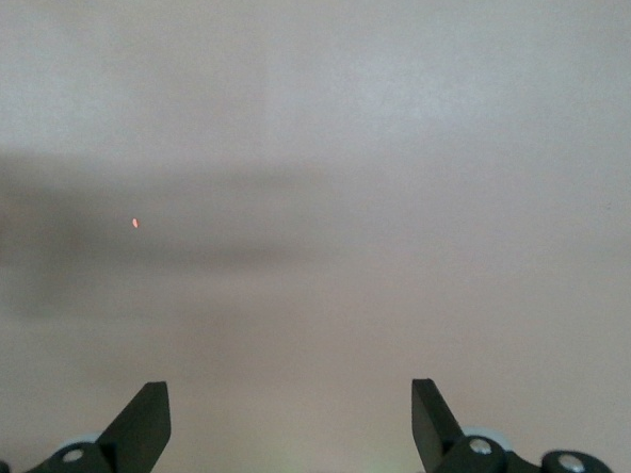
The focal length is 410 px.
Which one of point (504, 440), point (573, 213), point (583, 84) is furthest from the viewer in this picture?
point (504, 440)

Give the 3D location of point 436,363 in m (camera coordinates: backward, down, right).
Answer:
(-0.631, 0.196, 0.186)

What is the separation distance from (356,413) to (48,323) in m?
0.507

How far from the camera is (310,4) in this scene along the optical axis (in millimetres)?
508

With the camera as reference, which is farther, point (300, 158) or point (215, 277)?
point (215, 277)

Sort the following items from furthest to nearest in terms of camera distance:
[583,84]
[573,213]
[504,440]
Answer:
[504,440]
[573,213]
[583,84]

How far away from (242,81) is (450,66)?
10.52 inches

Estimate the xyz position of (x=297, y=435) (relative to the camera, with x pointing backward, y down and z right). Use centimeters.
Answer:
(-67.7, 32.8, -2.9)

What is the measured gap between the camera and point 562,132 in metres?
0.534

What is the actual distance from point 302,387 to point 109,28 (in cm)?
57.7

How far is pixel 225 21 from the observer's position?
0.518 metres

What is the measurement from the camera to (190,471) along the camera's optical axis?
0.708 meters

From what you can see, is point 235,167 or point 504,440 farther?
point 504,440

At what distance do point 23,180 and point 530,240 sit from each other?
2.368 ft

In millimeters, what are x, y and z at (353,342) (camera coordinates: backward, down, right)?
(-629, 162, 58)

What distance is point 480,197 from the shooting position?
561 millimetres

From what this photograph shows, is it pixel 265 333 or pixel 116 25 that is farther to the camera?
pixel 265 333

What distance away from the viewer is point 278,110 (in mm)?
544

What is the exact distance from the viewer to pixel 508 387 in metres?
0.636

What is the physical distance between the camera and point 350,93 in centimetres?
53.4

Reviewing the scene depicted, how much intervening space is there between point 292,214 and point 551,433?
543mm

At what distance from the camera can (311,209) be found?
1.894 ft

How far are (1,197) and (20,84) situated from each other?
0.164m
